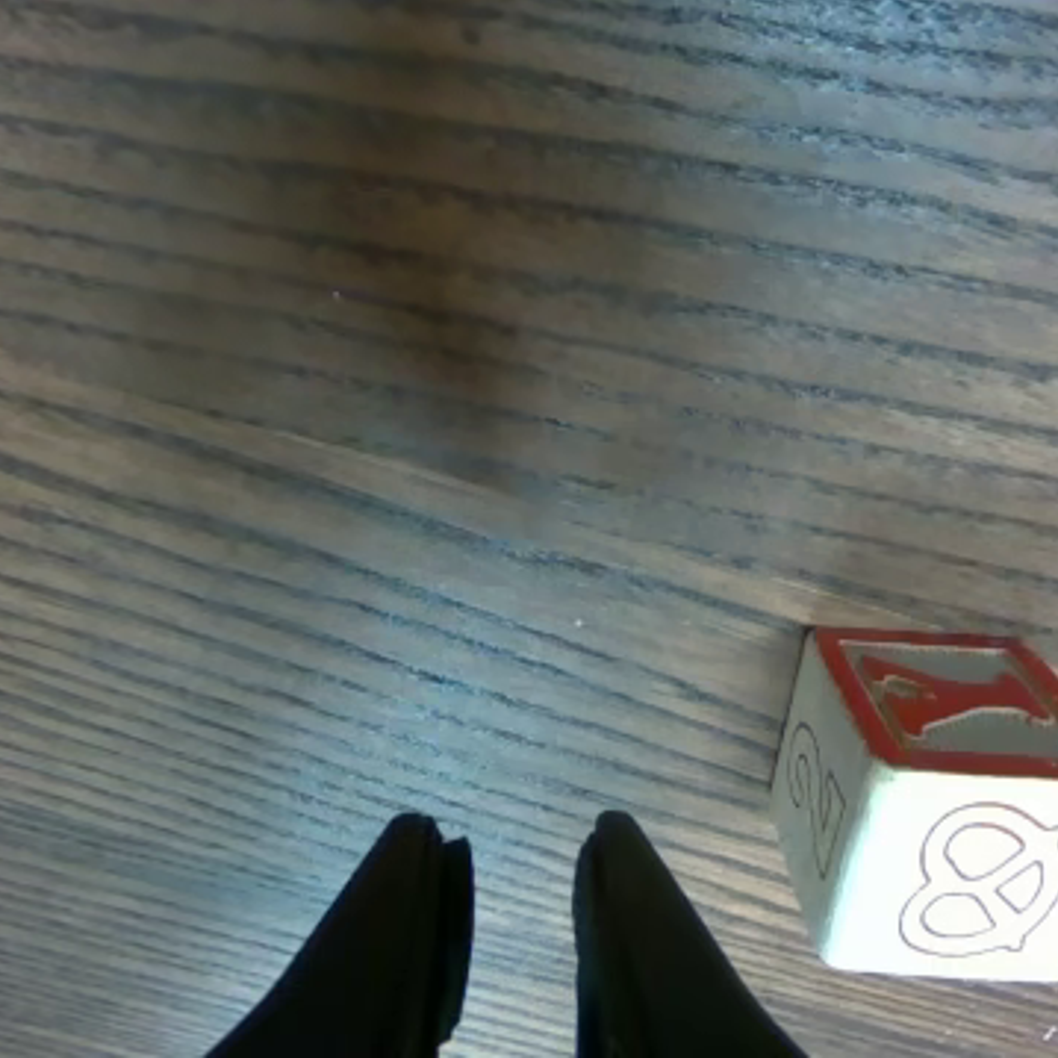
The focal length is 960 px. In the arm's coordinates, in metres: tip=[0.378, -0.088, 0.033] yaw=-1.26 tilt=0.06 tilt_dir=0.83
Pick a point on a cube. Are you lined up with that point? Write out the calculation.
Cube: pixel (962, 794)
Spot straight below the gripper: (491, 655)
Error right in the picture: about 0.051 m
Error up in the picture: about 0.002 m
Picture right, in the arm's axes = (cos(yaw), sin(yaw)) = (cos(-1.26), sin(-1.26)) = (0.306, -0.952)
Picture up, in the arm's axes = (-sin(yaw), cos(yaw)) = (0.952, 0.306)
Move = error right * picture right + error up * picture up = 0.051 * (0.306, -0.952) + 0.002 * (0.952, 0.306) = (0.018, -0.048) m
New position = tip + move = (0.378, -0.088) + (0.018, -0.048) = (0.396, -0.136) m
Length of the move = sqrt(0.018^2 + (-0.048)^2) = 0.051 m
Lined up (within 0.02 m)? 0.051 >= 0.02, so no
